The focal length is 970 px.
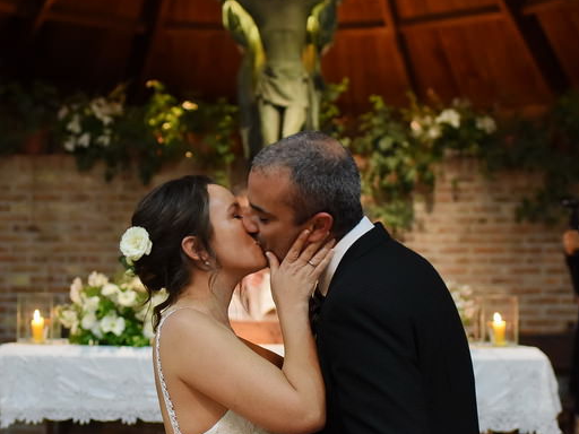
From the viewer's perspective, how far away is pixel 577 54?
29.2 ft

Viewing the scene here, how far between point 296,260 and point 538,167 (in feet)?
21.0

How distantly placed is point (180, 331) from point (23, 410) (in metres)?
2.48

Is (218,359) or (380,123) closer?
(218,359)

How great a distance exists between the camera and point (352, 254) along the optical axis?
1684mm

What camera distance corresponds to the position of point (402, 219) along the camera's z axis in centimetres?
779

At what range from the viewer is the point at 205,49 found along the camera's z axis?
9.39m

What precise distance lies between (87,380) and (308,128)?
3.07 meters

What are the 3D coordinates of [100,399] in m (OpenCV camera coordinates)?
(-0.79, 0.76, 4.00)

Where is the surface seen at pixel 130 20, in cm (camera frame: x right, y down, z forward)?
(-145, -179, 894)

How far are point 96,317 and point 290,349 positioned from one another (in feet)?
9.48

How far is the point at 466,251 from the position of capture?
7.83 metres

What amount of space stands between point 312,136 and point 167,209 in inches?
15.2

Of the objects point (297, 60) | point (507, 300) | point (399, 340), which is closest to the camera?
point (399, 340)

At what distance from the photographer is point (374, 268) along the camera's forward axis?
163 centimetres

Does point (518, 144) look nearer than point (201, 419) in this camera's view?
No

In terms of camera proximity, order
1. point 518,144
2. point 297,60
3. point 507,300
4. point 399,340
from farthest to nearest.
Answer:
point 518,144
point 297,60
point 507,300
point 399,340

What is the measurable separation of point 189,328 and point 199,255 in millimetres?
184

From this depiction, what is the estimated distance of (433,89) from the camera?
31.7 feet

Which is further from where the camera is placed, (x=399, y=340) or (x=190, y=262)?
(x=190, y=262)

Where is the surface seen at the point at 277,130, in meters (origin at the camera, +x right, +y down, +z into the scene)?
(-0.08, -0.58, 6.58)

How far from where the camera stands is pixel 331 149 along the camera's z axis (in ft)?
5.52

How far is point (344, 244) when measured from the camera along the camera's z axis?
5.64ft
